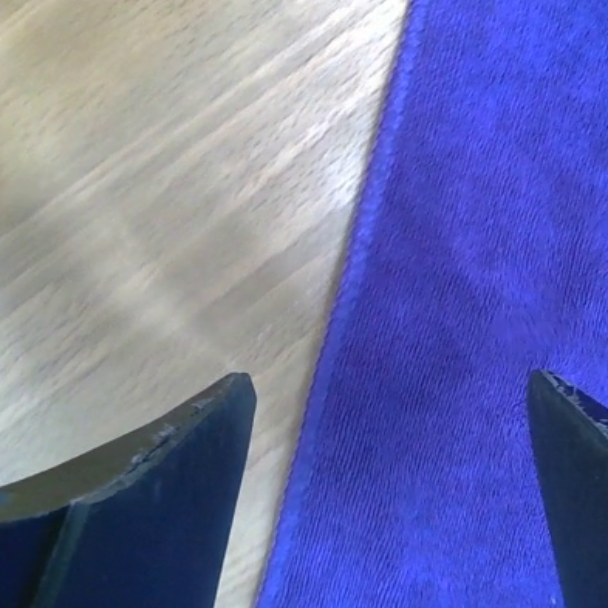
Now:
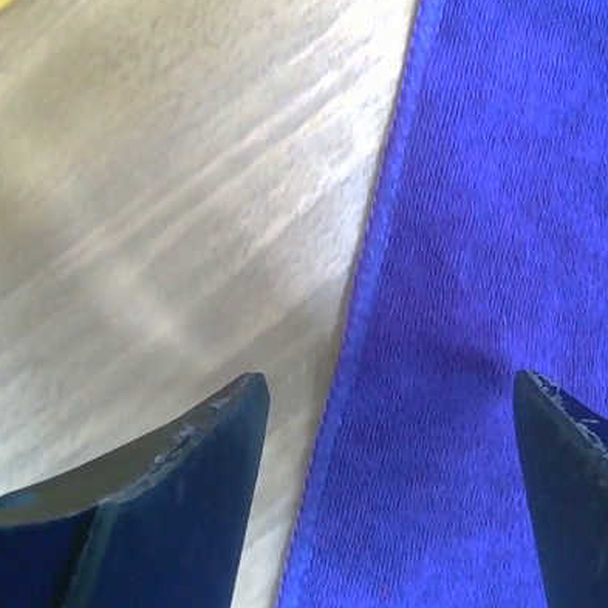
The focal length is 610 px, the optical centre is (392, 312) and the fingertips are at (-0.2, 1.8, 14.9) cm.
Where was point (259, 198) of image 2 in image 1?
[269, 129]
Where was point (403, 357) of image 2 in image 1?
[402, 281]
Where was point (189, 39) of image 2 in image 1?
out of view
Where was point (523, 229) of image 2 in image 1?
[519, 163]
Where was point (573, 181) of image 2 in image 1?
[568, 119]
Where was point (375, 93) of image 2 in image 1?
[381, 30]
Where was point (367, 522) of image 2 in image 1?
[364, 443]
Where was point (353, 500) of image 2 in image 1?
[352, 421]
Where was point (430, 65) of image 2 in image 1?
[433, 4]
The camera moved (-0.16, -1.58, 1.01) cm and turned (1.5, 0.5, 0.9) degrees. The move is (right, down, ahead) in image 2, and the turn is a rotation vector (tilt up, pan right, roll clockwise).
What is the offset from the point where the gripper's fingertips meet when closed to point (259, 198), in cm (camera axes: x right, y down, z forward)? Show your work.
Match in image 1: (269, 129)
Lens distortion: small
Corrected for the turn = (269, 129) rotated by (-1.5, -0.5, -0.9) degrees = (262, 148)
Parallax in y = 148 − 198 = -50 px
Pixels from centre = 148 − 312 = -164 px
Depth = (focal length × move down − pixels from centre × move ahead) / parallax = (610 × (-1.58) − (-164) × 1.01) / (-50) = (-963.8 − (-165.64)) / (-50) = -798.16 / (-50) = 16.0 cm
Right of the camera = (x − centre x) × depth / focal length = (259 − 392) × 16.0 / 610 = -3.5 cm
Down from the camera = (y − centre y) × depth / focal length = (198 − 312) × 16.0 / 610 = -3.0 cm
Offset = (right, down, depth) − fingertips = (-3.5, -3.0, 16.0) − (-0.2, 1.8, 14.9) = (-3.3, -4.8, 1.1) cm
Between the fingers? no
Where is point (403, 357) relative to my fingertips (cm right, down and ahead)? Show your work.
Match in image 1: (402, 281)
Lens distortion: small
Corrected for the turn = (402, 281) rotated by (-1.5, -0.5, -0.9) degrees = (396, 297)
Parallax in y = 297 − 357 = -60 px
Pixels from centre = 297 − 312 = -15 px
Depth = (focal length × move down − pixels from centre × move ahead) / parallax = (610 × (-1.58) − (-15) × 1.01) / (-60) = (-963.8 − (-15.15)) / (-60) = -948.65 / (-60) = 15.8 cm
Right of the camera = (x − centre x) × depth / focal length = (403 − 392) × 15.8 / 610 = 0.3 cm
Down from the camera = (y − centre y) × depth / focal length = (357 − 312) × 15.8 / 610 = 1.2 cm
Offset = (right, down, depth) − fingertips = (0.3, 1.2, 15.8) − (-0.2, 1.8, 14.9) = (0.5, -0.6, 0.9) cm
Between the fingers? maybe
